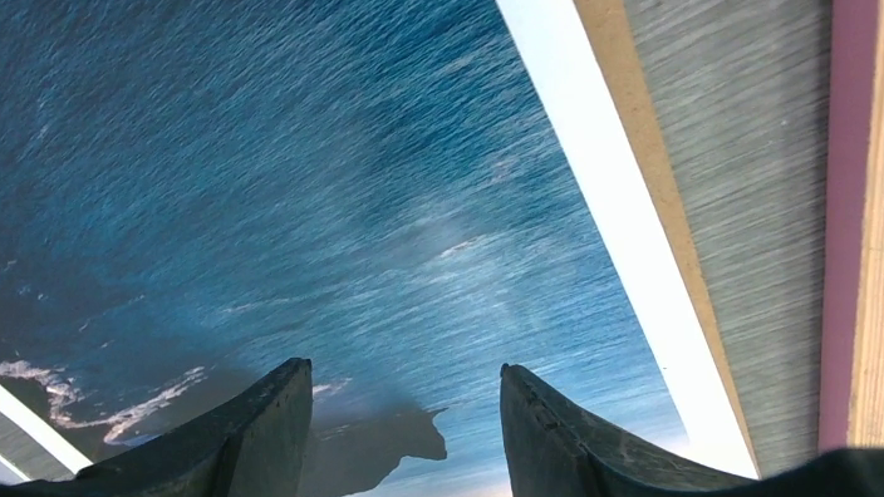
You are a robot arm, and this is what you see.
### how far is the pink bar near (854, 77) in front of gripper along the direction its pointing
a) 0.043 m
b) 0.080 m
a

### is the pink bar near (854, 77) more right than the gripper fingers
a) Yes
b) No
a

